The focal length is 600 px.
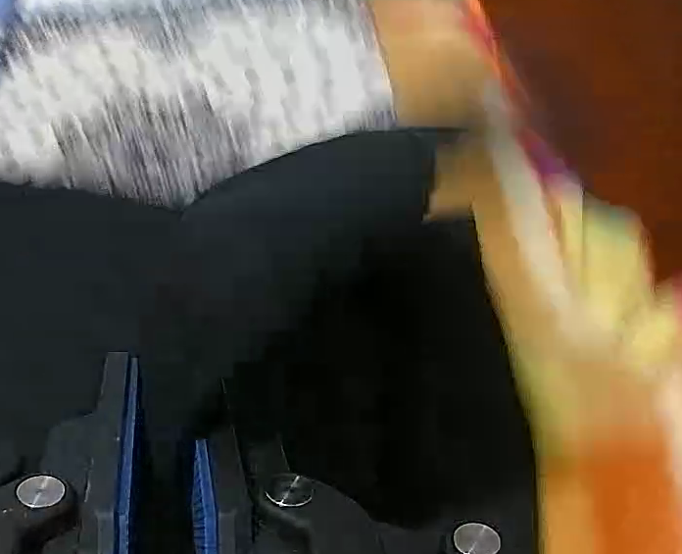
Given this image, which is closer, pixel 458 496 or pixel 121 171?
pixel 458 496

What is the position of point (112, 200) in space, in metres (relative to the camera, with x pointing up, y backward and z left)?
(0.030, -0.220, 0.088)

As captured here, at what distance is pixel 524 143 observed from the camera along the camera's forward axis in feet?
0.93

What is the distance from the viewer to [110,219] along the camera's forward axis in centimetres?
21.4

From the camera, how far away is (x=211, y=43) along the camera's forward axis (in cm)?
32.5

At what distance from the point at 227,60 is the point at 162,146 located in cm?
7.4

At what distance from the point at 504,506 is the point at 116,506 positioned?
130 millimetres

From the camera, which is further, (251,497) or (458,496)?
(458,496)

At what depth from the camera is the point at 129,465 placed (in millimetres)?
78

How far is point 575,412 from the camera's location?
193mm

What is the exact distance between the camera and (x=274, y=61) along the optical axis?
1.030ft

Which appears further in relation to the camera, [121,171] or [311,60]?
[311,60]

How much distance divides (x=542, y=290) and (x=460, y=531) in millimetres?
179

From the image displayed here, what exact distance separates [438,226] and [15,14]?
31.2 cm

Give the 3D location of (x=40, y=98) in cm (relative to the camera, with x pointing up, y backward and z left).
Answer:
(10.1, -29.8, 16.5)

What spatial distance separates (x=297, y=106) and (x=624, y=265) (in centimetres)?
19.1

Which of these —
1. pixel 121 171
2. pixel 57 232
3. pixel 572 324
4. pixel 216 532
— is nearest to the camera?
pixel 216 532

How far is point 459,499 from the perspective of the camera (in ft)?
0.54

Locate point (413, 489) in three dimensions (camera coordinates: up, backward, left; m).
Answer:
(-0.059, -0.165, -0.023)

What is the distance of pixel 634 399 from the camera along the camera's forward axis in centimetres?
19.8

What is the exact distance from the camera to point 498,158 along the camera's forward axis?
0.886 feet

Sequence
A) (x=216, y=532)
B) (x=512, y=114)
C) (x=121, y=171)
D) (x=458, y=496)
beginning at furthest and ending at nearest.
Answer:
(x=512, y=114)
(x=121, y=171)
(x=458, y=496)
(x=216, y=532)

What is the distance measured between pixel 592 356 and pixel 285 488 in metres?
0.17
